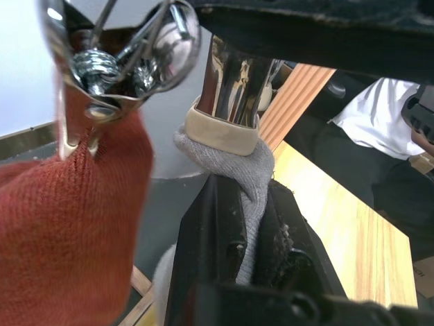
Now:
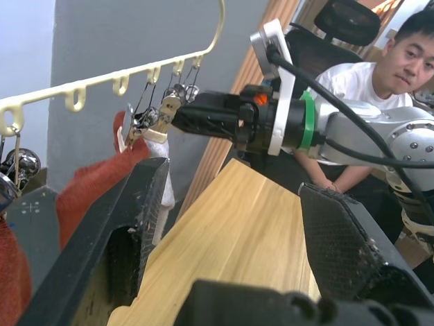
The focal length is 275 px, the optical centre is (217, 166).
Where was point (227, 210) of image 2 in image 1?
hidden
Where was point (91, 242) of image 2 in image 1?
on the gripper
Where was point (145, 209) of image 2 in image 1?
on the gripper
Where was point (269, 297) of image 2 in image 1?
on the gripper
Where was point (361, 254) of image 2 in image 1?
on the gripper
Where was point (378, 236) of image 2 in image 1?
on the gripper
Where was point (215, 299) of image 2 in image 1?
on the gripper
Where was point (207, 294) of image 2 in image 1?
on the gripper
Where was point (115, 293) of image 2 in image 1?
on the gripper
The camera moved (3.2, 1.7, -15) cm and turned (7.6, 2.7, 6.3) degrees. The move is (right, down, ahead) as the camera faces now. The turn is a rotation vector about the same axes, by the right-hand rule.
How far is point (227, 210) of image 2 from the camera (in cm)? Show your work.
In image 1: hidden, so can't triangulate
Depth: about 51.3 cm
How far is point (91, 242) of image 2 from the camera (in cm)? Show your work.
In image 1: it moves with the camera, so can't triangulate
Depth: about 5.8 cm
